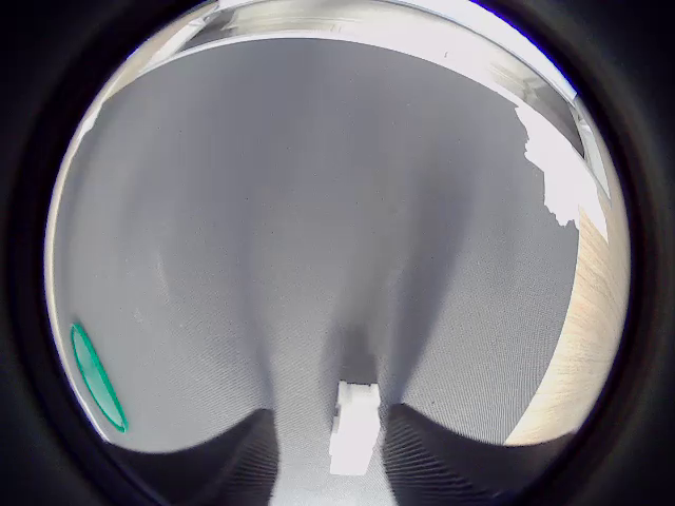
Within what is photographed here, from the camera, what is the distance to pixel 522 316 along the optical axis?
3.13 inches

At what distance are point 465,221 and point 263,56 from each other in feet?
0.311

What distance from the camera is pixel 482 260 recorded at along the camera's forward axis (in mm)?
80

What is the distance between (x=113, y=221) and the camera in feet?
0.274

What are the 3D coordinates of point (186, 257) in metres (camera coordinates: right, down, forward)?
(-0.049, -0.001, 0.083)

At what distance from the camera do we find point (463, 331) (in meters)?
0.080

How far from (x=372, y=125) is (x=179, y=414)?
130mm

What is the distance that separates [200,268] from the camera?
3.25 inches

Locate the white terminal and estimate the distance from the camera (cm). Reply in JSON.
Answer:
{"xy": [355, 427], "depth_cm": 6.0}

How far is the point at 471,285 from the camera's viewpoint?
0.080m

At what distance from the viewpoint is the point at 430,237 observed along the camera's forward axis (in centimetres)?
8.0

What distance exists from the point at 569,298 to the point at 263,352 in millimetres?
117

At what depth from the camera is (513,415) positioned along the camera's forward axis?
8.0cm

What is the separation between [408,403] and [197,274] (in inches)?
3.04

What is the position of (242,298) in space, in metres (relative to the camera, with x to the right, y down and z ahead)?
(-0.028, 0.011, 0.082)
